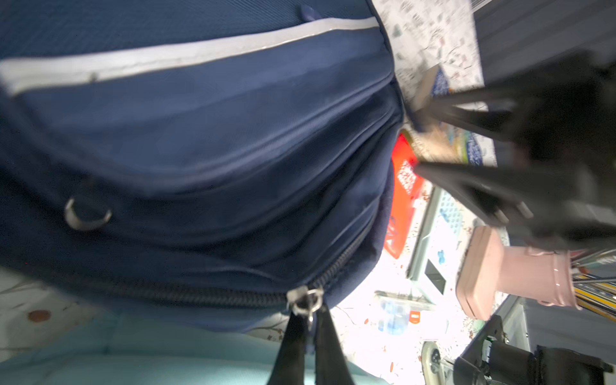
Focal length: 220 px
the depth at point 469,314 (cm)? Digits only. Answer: 36.3
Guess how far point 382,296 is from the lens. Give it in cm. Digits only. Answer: 25.9
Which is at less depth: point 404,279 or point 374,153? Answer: point 374,153
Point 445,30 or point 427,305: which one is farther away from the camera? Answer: point 445,30
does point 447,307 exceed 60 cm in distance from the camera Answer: no
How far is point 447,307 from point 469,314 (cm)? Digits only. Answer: 6.1
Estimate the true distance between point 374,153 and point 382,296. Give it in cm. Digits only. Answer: 18.6
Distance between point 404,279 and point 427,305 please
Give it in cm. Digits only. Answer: 6.4
